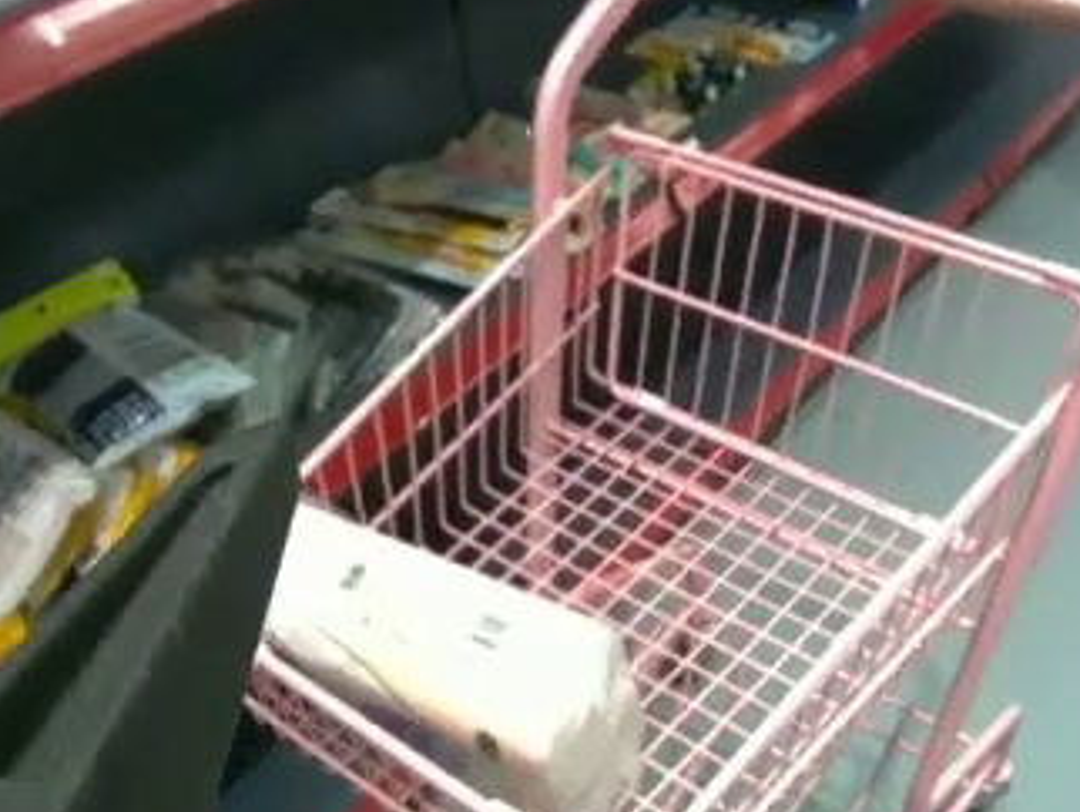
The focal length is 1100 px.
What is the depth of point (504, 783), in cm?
52.6
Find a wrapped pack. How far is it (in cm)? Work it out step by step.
Location: (447, 672)
Edges: (430, 731), (491, 578)
Size in pixels = sqrt((491 - 430)^2 + (731 - 578)^2) = 165 px
Physical size: about 7.7 cm
Distance = focal length * physical size / size in pixels = 1100 * 7.7 / 165 = 51.3 cm
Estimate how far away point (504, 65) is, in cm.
127.5
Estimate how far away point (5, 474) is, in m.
0.879
